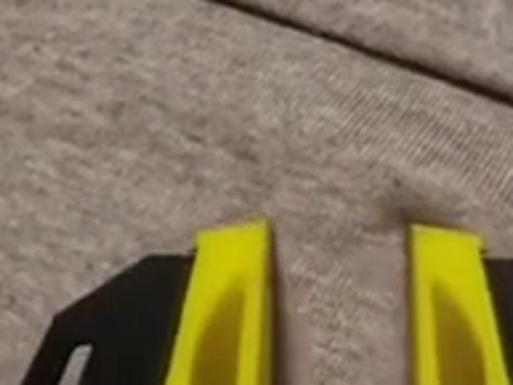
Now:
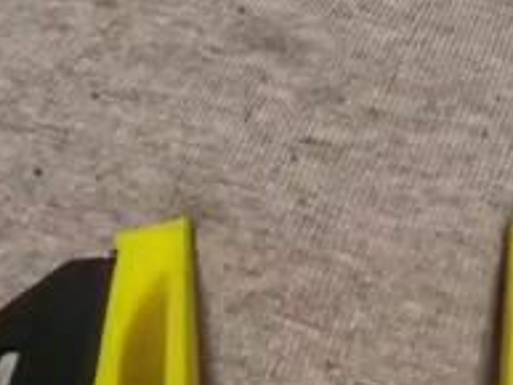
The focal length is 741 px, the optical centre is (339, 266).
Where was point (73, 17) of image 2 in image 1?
[209, 168]
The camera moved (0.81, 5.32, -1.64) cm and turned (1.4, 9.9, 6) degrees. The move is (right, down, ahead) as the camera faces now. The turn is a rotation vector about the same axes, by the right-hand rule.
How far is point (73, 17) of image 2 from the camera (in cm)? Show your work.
In image 1: (209, 168)
Lens distortion: too large to triangulate
Depth by eye ≈ 19.0 cm
